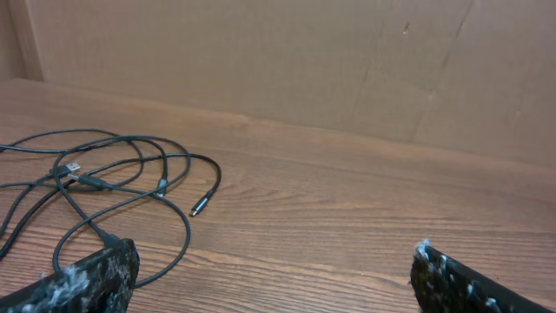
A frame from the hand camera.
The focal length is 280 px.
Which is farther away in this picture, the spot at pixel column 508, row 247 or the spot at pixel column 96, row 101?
the spot at pixel column 96, row 101

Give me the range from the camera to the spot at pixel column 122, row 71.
23.2 in

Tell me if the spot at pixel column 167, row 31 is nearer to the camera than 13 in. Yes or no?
no

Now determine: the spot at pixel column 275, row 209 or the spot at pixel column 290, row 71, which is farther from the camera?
the spot at pixel column 290, row 71

